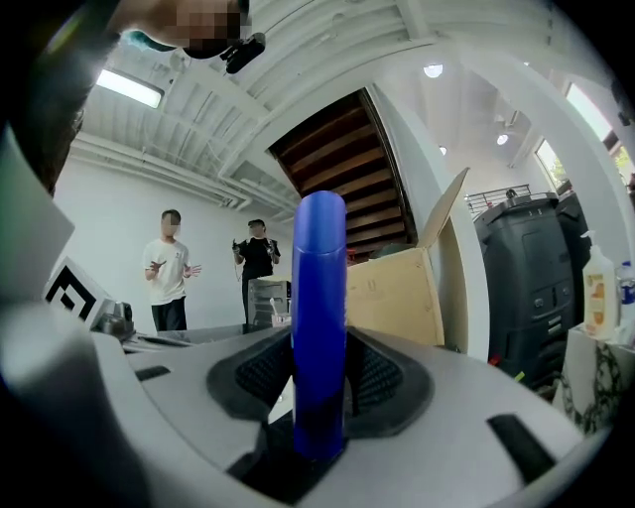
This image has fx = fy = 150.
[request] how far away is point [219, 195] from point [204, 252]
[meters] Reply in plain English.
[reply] The distance from point [204, 252] to point [219, 195] is 1.03m.
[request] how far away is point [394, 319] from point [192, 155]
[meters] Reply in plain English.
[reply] The distance from point [192, 155] to point [394, 319] is 2.93m.
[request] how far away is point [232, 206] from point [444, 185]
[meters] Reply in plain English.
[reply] The distance from point [444, 185] to point [232, 206] is 3.03m.
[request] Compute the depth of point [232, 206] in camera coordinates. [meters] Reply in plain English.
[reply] The range from the camera to point [232, 206] is 2.53m.
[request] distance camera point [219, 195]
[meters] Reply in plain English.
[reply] Seen from the camera, point [219, 195] lies at a depth of 2.28m.
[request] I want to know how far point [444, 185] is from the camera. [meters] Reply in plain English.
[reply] From the viewpoint of this photo, point [444, 185] is 0.53m away.
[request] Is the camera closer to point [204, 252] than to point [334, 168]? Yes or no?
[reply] No
